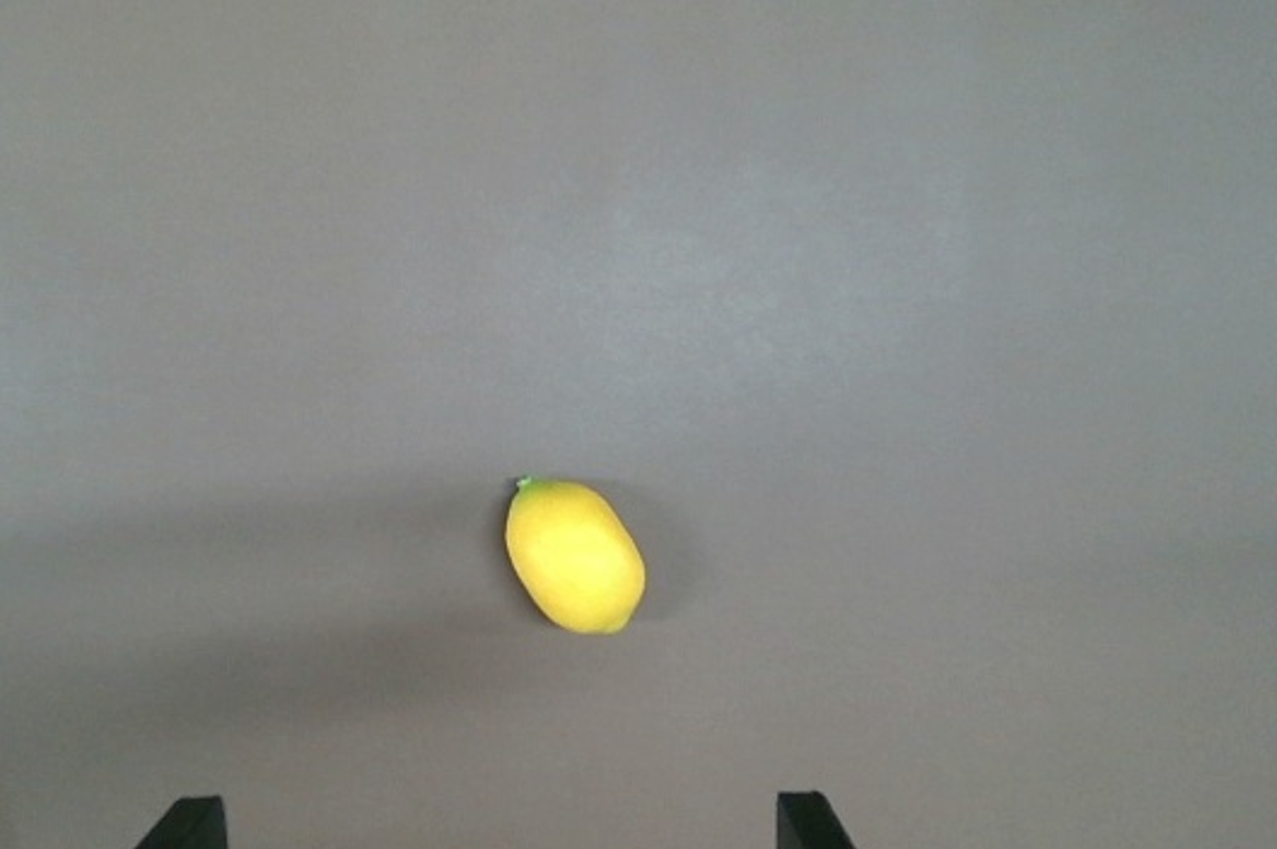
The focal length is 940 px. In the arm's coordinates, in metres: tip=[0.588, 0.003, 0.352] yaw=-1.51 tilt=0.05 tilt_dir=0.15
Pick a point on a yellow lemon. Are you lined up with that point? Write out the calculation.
Yellow lemon: pixel (573, 553)
Spot straight below the gripper: (541, 539)
Gap right in the picture ≈ 0.017 m
Gap up in the picture ≈ -0.007 m
Picture right, in the arm's axes = (cos(yaw), sin(yaw)) = (cos(-1.51), sin(-1.51)) = (0.061, -0.998)
Picture up, in the arm's axes = (-sin(yaw), cos(yaw)) = (0.998, 0.061)
Move = gap right × picture right + gap up × picture up = 0.017 × (0.061, -0.998) + (-0.007) × (0.998, 0.061) = (-0.006, -0.017) m
Target = tip + move = (0.588, 0.003) + (-0.006, -0.017) = (0.582, -0.014) m
Length of the move = √((-0.006)² + (-0.017)²) = 0.018 m
Lined up (within 0.02 m)? 0.018 < 0.02, so yes
